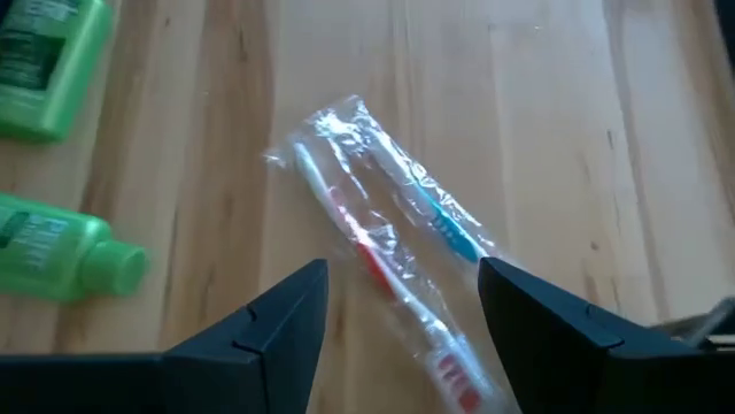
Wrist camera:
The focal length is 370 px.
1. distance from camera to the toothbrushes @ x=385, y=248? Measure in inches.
7.5 in
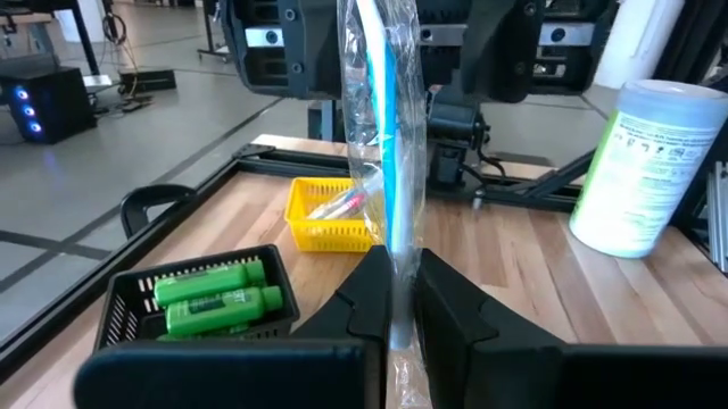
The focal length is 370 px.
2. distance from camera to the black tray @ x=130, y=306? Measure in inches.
13.7 in
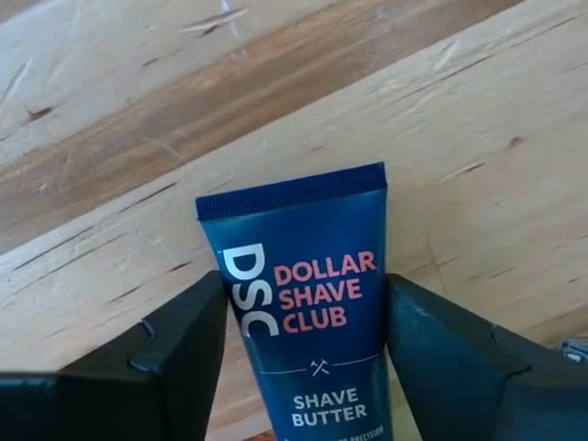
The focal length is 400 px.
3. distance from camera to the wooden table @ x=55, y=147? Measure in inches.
3.5 in
